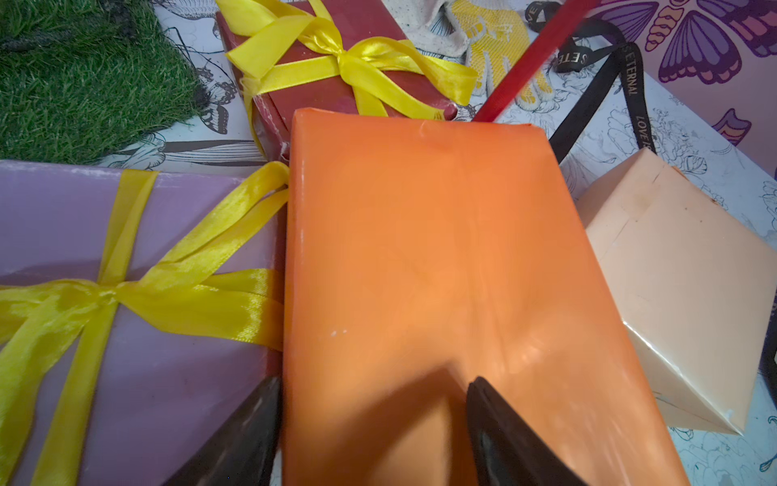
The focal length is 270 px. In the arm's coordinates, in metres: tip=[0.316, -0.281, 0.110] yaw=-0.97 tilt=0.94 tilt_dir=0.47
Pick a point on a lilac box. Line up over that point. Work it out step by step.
Lilac box: at (174, 382)
Where the gripper would land: (376, 391)
Gap right in the picture ≈ -0.075 m
Gap up in the picture ≈ 0.003 m
Picture right, in the arm's axes = (cos(yaw), sin(yaw)) = (cos(-0.97), sin(-0.97)) = (0.565, -0.825)
Picture up, in the arm's axes = (-sin(yaw), cos(yaw)) = (0.825, 0.565)
Move = gap right · picture right + gap up · picture up = -0.075 · (0.565, -0.825) + 0.003 · (0.825, 0.565) = (-0.040, 0.064) m
Target = tip + move = (0.316, -0.281) + (-0.040, 0.064) = (0.276, -0.217) m
Distance to move = √((-0.040)² + 0.064²) = 0.075 m
Lined up already (within 0.02 m)? 0.075 ≥ 0.02, so no
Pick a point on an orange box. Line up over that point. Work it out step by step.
Orange box: at (446, 284)
Where the gripper would land: (376, 391)
Gap right in the picture ≈ 0.025 m
Gap up in the picture ≈ 0.034 m
Picture right, in the arm's axes = (cos(yaw), sin(yaw)) = (cos(-0.97), sin(-0.97)) = (0.565, -0.825)
Picture up, in the arm's axes = (-sin(yaw), cos(yaw)) = (0.825, 0.565)
Move = gap right · picture right + gap up · picture up = 0.025 · (0.565, -0.825) + 0.034 · (0.825, 0.565) = (0.042, -0.001) m
Target = tip + move = (0.316, -0.281) + (0.042, -0.001) = (0.358, -0.282) m
Distance to move = √(0.042² + (-0.001)²) = 0.042 m
Lined up already (within 0.02 m)? 0.042 ≥ 0.02, so no
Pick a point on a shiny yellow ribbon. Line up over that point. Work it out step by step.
Shiny yellow ribbon: at (268, 21)
Where the gripper would land: (376, 391)
Gap right in the picture ≈ -0.066 m
Gap up in the picture ≈ 0.186 m
Picture right, in the arm's axes = (cos(yaw), sin(yaw)) = (cos(-0.97), sin(-0.97)) = (0.565, -0.825)
Picture up, in the arm's axes = (-sin(yaw), cos(yaw)) = (0.825, 0.565)
Move = gap right · picture right + gap up · picture up = -0.066 · (0.565, -0.825) + 0.186 · (0.825, 0.565) = (0.116, 0.160) m
Target = tip + move = (0.316, -0.281) + (0.116, 0.160) = (0.432, -0.121) m
Distance to move = √(0.116² + 0.160²) = 0.198 m
Lined up already (within 0.02 m)? 0.198 ≥ 0.02, so no
